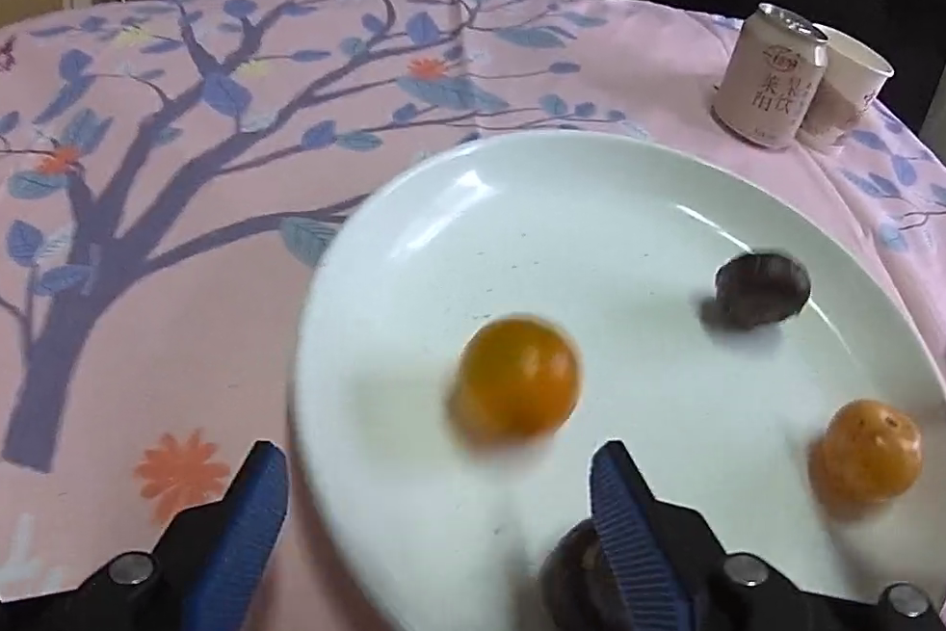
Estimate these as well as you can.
From what you can see on screen, is the white oval plate at pixel 609,239 up or down from the pink deer-print cloth at pixel 25,347?
Answer:
up
Left or right: in which direction does the pink deer-print cloth at pixel 25,347 need to move to be horizontally centred, with the camera kept still?
Answer:
right
Which side of the image would the pink deer-print cloth at pixel 25,347 move toward on its way to the orange fruit at pixel 518,373, the left or the right?
Answer:
right
Does the orange fruit at pixel 518,373 measure more than 0.05 meters in width? Answer yes or no.
Answer:
no
Looking at the picture, would you say the white oval plate at pixel 609,239 is left or right of the pink deer-print cloth at pixel 25,347?
Answer:
right
In this wrist-camera image, is the white oval plate at pixel 609,239 farther from the camera than the orange fruit at pixel 518,373 or closer to it?
Answer:
farther
